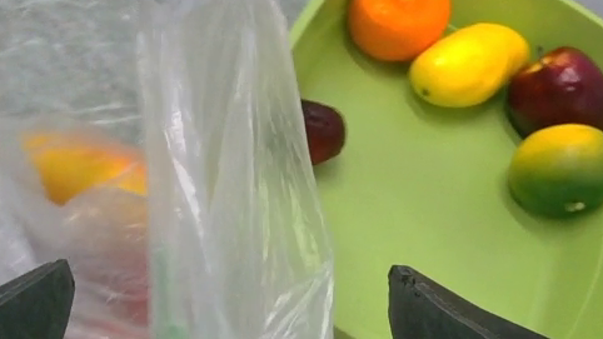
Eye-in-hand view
With a barrier placed midway between the yellow fruit at (467,66) and the maroon fruit at (562,93), which side of it in the image, right or left, would the arm reach to grab the yellow fruit at (467,66)?
[a] left
[b] right
Answer: [a]
If a cursor that belongs on the yellow fruit at (467,66) sat on the maroon fruit at (562,93) instead, which way would it be off, left or right?
[a] right
[b] left
Answer: [a]
